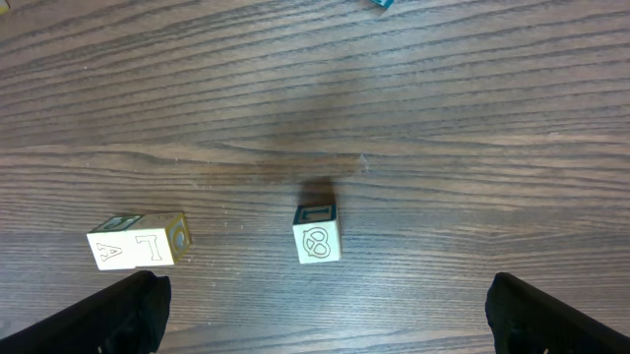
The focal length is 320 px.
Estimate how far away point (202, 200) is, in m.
0.244
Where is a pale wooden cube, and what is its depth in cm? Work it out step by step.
Position in the image: (316, 220)
Endpoints: (314, 206), (319, 262)
Size in pixels = √((319 − 314)² + (262 − 206)²) = 56 px
Physical size ≈ 3.9 cm
Distance = focal length × physical size / size in pixels = 320 × 3.9 / 56 = 22.3 cm
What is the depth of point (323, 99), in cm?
21.5
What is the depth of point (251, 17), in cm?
20.2
